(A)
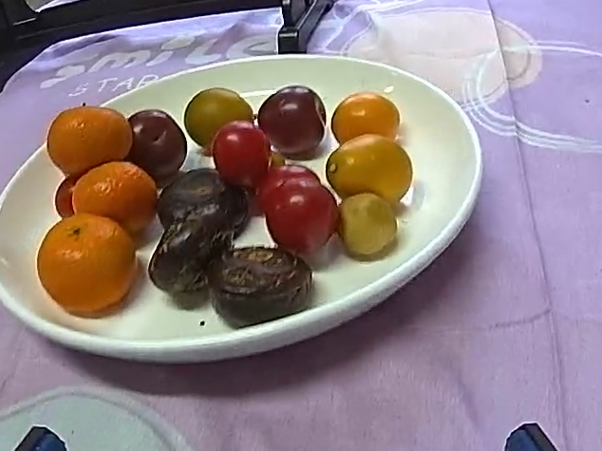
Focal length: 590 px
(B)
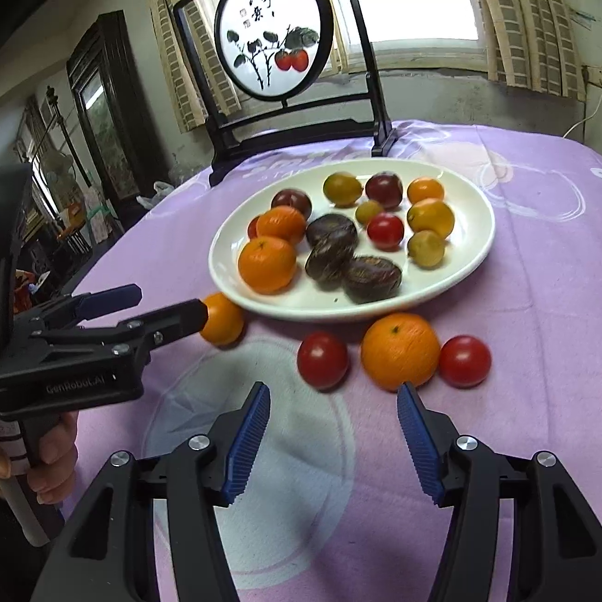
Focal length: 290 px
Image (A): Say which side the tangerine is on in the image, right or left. left
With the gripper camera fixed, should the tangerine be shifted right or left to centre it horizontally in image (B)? left
